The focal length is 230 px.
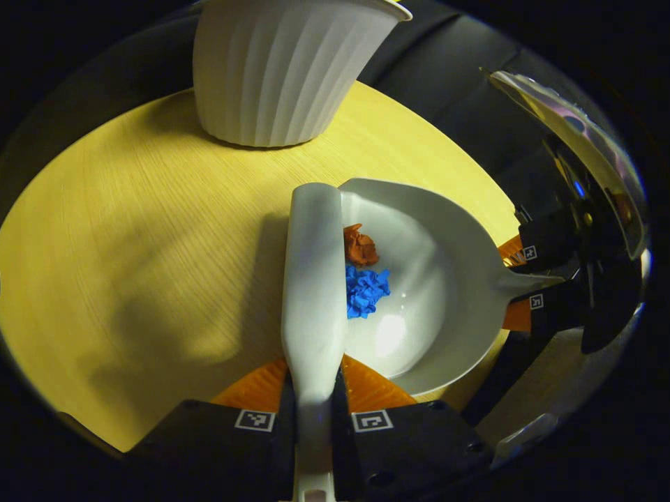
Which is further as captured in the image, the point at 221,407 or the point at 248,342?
the point at 248,342

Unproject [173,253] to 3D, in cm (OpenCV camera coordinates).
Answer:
(-12.7, 0.2, 14.3)

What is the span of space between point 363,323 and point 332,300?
0.064 m

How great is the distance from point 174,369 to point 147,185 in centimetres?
18.6

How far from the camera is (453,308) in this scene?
0.174m

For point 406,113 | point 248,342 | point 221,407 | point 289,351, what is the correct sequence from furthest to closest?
point 406,113 > point 248,342 > point 289,351 > point 221,407

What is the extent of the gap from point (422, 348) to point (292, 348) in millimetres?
121

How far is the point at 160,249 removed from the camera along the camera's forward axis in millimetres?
139

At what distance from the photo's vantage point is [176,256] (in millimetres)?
144

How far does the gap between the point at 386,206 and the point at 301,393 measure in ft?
0.525

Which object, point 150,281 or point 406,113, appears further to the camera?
point 406,113

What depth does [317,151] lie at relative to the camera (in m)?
0.219

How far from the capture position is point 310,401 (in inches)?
3.40

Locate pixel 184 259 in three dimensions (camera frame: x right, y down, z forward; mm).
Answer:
(-117, 7, 146)

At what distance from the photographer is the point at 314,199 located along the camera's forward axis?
0.129 metres

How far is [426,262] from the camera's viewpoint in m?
0.180

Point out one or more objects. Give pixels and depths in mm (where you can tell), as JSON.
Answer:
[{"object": "pan", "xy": [430, 279]}, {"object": "white ribbed garbage bin", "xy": [283, 70]}, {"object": "small white broom", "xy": [313, 279], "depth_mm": 111}, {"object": "blue scrap", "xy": [365, 291]}]

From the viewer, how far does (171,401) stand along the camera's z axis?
0.101 m
